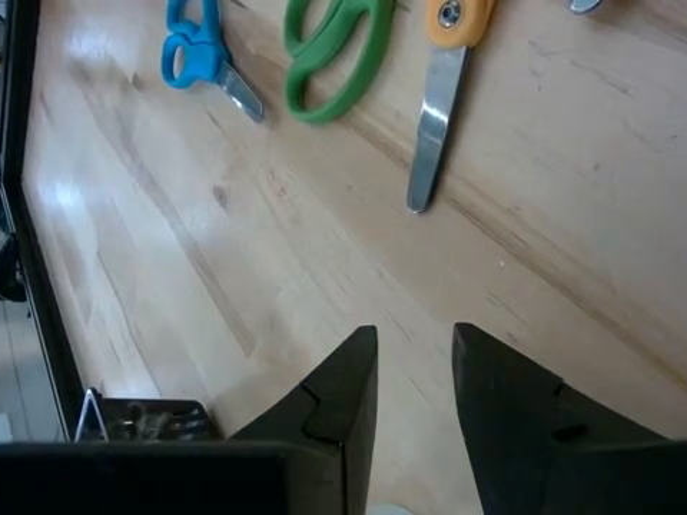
(1) Which is more close to camera, the surface at 661,100 or the surface at 327,80?
Solution: the surface at 661,100
(2) Which is more close to camera, the surface at 427,199 or the surface at 275,273?
Solution: the surface at 427,199
(3) Which is more close to camera, the surface at 76,314 or the surface at 264,321?
Solution: the surface at 264,321
(4) In this picture, how far from the camera is the surface at 284,411?
Solution: 6.6 centimeters
(5) How far apart, point to point, are the surface at 264,321 and the surface at 76,314?
Solution: 32.1 centimeters
(6) Length of the straight line joining the surface at 427,199 and the surface at 661,100?
Solution: 6.3 centimeters
